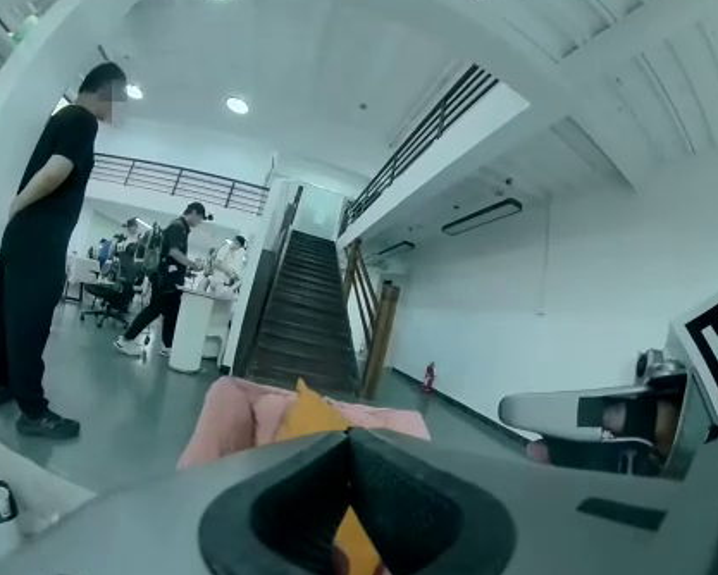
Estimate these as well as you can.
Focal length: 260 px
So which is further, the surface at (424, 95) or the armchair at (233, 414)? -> surface at (424, 95)
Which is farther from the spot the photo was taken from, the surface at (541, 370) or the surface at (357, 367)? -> surface at (357, 367)
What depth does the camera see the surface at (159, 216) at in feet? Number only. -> 17.3
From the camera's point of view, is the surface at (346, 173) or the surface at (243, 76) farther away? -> surface at (346, 173)
